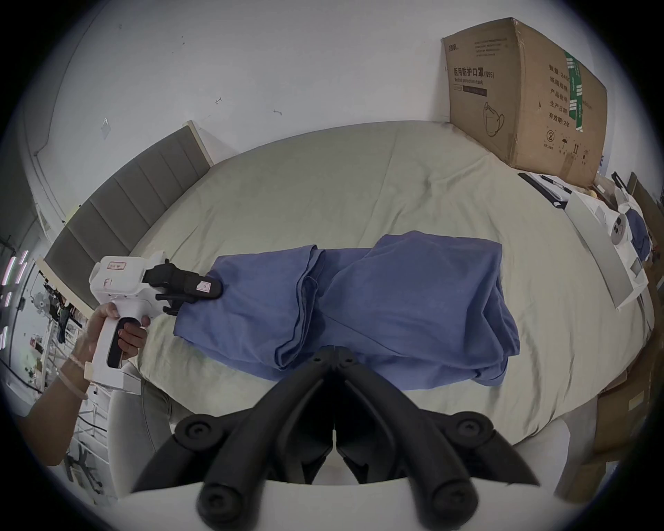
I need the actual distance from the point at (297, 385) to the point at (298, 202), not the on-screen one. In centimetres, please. About 38.6 centimetres apart.
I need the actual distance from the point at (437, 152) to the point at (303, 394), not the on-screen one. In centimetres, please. About 63.0 centimetres apart.
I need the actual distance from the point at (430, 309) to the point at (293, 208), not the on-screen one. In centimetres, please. About 32.4 centimetres apart.
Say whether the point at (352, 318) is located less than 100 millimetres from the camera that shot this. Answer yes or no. No
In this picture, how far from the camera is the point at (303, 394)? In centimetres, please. The depth is 6.5 centimetres.
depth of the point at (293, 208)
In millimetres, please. Approximately 391 millimetres.
